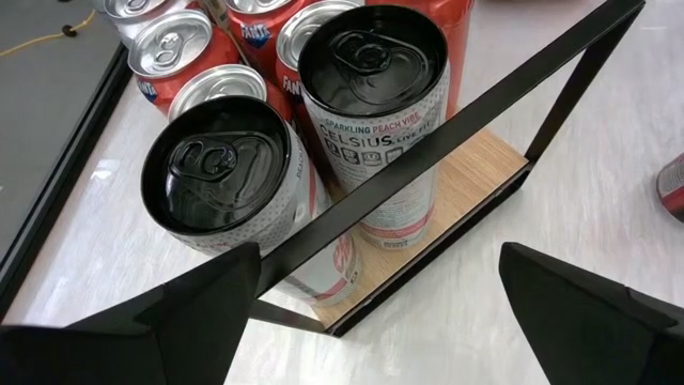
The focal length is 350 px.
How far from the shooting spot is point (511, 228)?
28.5 centimetres

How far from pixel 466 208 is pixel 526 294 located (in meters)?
0.167

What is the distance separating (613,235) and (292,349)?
0.884ft

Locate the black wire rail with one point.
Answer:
(449,128)

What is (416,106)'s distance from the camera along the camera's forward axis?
115 mm

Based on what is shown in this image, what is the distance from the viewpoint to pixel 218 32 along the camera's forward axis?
20.7cm

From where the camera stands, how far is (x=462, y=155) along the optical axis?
27.0 cm

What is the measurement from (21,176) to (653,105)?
30.56 inches

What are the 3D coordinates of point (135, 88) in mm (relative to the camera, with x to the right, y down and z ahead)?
(-272, -140, 445)

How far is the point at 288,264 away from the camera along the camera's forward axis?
0.119 metres

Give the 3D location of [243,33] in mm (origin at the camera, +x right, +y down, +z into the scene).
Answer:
(-63, -100, 213)

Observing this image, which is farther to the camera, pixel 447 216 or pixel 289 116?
pixel 447 216

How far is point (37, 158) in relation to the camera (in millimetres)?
527

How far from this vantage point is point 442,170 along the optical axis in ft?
0.880

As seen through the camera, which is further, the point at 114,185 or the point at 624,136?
the point at 114,185

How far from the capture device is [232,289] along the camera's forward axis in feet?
0.285

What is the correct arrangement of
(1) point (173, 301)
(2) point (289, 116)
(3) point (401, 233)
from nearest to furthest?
1. (1) point (173, 301)
2. (2) point (289, 116)
3. (3) point (401, 233)

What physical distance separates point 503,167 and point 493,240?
6.3 centimetres
